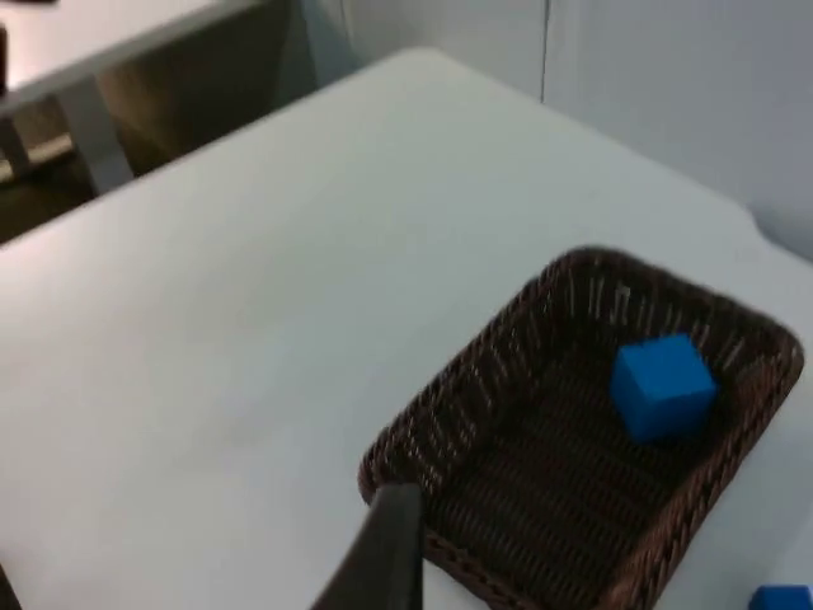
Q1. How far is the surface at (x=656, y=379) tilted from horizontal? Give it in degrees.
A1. 2

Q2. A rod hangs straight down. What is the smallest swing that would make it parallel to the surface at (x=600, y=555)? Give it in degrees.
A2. 89

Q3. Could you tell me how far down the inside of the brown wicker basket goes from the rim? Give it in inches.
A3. 2

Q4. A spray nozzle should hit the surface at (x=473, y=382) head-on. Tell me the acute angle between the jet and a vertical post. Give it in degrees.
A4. 72

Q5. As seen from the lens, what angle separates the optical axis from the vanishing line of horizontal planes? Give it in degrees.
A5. 45

